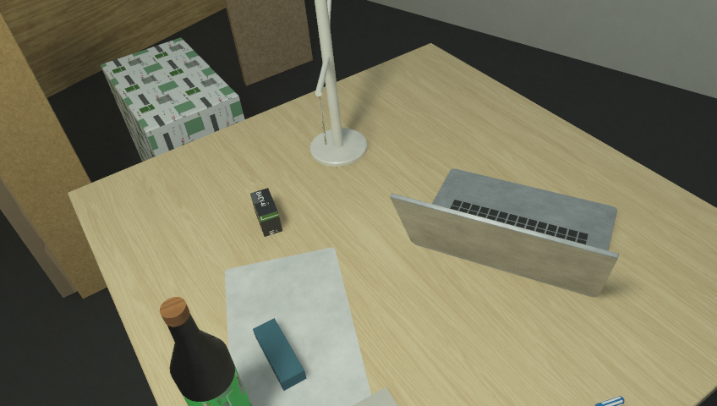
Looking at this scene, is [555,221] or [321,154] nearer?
[555,221]

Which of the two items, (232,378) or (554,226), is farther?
(554,226)

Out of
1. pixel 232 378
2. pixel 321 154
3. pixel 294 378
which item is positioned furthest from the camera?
pixel 321 154

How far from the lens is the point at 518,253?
92.0 cm

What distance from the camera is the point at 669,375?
0.868m

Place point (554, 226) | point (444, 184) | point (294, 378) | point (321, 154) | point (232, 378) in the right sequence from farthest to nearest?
point (321, 154) → point (444, 184) → point (554, 226) → point (294, 378) → point (232, 378)

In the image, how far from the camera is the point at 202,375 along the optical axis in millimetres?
699

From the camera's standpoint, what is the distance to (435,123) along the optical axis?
1382 mm

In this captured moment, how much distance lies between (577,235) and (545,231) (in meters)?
0.058

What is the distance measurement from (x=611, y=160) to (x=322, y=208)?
637 mm

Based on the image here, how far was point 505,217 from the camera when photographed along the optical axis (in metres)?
1.116

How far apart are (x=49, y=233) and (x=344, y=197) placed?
4.287 ft

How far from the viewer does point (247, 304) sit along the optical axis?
1023 millimetres

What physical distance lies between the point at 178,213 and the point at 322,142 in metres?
0.363

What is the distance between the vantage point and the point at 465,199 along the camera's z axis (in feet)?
3.818

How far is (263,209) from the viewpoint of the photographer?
1.119 m

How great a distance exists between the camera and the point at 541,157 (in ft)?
4.130

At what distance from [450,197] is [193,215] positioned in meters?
0.544

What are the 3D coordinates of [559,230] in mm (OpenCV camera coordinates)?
(383, 52, 1081)

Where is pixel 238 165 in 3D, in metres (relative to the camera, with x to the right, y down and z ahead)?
(-0.280, -0.087, 1.319)

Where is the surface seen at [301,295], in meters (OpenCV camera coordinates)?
(-0.103, 0.168, 1.028)

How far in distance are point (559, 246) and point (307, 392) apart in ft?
1.458
